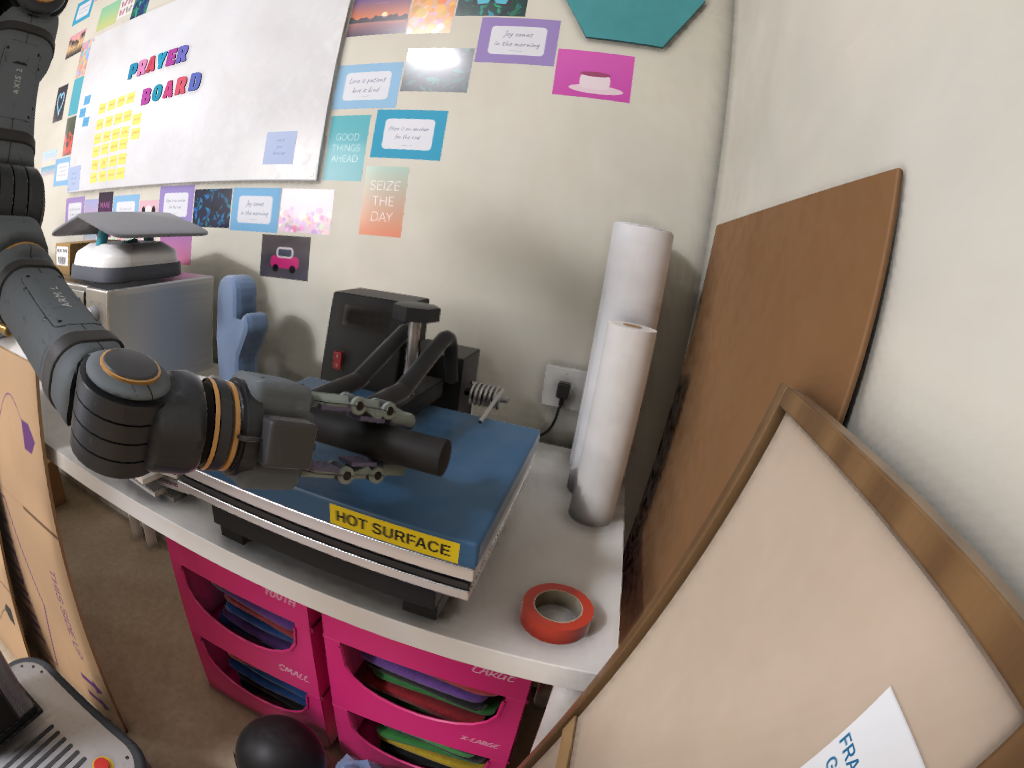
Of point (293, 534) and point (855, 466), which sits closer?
point (855, 466)

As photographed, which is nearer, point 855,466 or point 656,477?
point 855,466

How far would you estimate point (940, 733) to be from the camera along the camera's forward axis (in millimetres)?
77

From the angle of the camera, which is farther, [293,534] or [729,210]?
[729,210]

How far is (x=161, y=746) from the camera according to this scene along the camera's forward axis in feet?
2.374

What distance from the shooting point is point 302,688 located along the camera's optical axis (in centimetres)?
82.9

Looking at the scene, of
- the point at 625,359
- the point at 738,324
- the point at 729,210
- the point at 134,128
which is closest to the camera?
the point at 738,324

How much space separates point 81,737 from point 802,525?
1150mm

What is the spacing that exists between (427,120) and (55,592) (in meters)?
1.270

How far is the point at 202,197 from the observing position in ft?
3.475

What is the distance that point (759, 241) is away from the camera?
0.483m

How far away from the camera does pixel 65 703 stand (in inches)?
21.15

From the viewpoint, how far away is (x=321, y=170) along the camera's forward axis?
0.975 meters

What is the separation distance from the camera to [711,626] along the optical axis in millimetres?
263

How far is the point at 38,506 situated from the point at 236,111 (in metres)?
1.000

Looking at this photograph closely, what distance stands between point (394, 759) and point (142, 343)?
3.326 ft

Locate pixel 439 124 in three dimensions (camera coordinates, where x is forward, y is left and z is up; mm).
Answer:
(898, 146, 524)

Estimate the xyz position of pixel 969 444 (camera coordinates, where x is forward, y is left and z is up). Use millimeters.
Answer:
(136, -182, -24)

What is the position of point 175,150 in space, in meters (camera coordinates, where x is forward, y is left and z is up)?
(1.033, 0.925, 0.642)

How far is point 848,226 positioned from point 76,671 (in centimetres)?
156.9

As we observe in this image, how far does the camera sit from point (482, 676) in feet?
2.288

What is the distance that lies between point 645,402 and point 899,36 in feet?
2.653

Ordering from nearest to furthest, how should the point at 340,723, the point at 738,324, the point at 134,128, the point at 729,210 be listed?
the point at 738,324 < the point at 729,210 < the point at 340,723 < the point at 134,128
